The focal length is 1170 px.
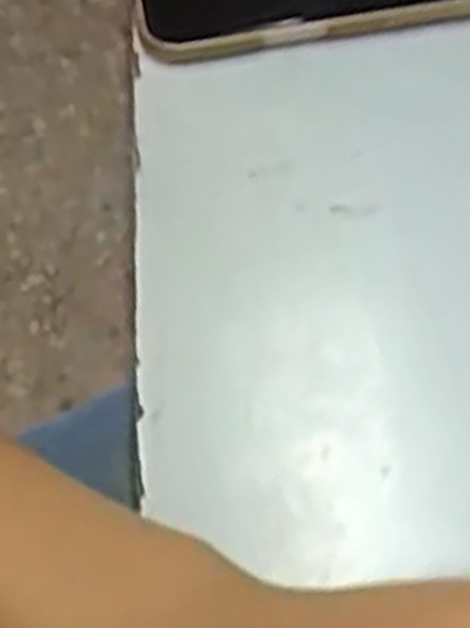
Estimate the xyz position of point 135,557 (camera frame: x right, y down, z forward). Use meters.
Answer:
(-0.024, 0.059, 0.288)

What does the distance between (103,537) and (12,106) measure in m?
1.06

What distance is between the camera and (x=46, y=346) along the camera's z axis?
118.4cm

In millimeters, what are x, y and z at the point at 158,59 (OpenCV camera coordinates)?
(-26, -86, 393)

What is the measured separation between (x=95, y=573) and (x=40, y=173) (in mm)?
1010

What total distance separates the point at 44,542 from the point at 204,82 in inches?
6.96

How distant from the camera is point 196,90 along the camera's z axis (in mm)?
399

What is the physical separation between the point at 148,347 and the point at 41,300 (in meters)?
0.85

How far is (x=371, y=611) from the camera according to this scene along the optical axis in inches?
11.16

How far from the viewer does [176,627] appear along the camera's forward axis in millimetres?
275

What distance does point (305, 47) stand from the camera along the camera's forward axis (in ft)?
1.31

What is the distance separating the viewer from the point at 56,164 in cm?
125.7

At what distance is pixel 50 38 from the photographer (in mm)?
1337

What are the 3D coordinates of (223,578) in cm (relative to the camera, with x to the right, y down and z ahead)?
(-0.3, 6.4, 28.9)

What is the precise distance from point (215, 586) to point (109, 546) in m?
0.03

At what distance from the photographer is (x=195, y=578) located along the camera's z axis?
0.936 feet

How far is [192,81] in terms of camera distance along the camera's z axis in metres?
0.40
